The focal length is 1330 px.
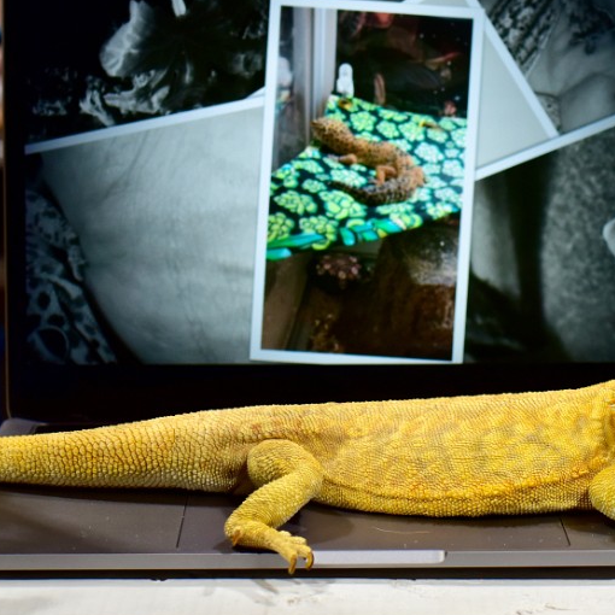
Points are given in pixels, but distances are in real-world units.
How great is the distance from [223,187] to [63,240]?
130 mm

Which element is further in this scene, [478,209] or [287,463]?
[478,209]

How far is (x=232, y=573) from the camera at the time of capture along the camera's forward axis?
32.2 inches

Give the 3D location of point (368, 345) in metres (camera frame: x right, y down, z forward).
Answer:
(0.05, 0.03, 1.05)

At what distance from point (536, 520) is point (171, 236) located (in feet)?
1.20

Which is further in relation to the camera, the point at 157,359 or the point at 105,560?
the point at 157,359

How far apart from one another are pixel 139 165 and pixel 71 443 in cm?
25

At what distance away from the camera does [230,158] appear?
3.37 feet

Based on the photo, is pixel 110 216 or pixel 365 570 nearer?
pixel 365 570

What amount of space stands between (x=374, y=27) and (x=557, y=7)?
5.6 inches

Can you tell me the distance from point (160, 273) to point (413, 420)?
0.85 feet

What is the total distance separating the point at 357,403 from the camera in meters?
0.92

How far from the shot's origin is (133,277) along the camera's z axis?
1038 mm

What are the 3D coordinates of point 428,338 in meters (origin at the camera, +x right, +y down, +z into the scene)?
(0.10, 0.02, 1.05)

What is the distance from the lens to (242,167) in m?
1.03

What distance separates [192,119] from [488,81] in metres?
0.23

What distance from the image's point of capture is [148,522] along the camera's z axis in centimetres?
86

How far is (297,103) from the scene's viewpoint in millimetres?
1020

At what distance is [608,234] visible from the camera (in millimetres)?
1041

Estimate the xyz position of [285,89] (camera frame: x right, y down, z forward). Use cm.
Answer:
(-2, -17, 102)

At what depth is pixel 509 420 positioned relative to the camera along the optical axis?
89 cm
